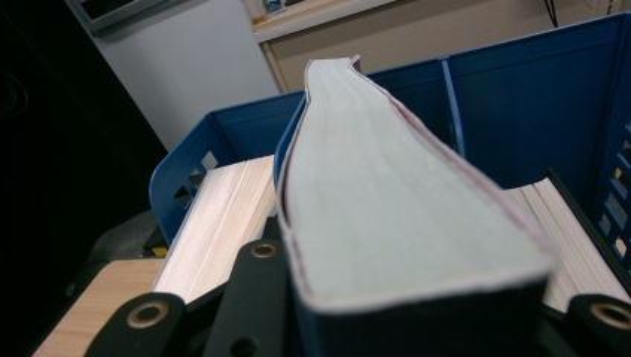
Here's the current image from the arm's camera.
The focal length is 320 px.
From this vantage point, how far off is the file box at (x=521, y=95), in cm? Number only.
18.3
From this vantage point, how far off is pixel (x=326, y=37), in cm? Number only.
125.6
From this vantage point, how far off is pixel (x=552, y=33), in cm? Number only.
16.2
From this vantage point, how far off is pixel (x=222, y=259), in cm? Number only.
15.5
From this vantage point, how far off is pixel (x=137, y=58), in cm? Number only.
142.8
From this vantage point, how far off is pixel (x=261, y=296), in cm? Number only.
6.4
